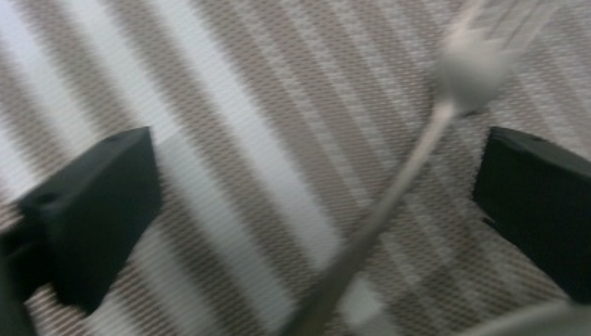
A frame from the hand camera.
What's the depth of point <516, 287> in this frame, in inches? 3.8 in
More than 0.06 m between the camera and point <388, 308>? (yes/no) yes
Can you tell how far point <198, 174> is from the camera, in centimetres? 9.4 cm
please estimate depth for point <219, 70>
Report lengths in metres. 0.095 m
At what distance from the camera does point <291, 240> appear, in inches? 3.7 in
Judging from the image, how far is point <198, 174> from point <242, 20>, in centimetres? 4.7 cm
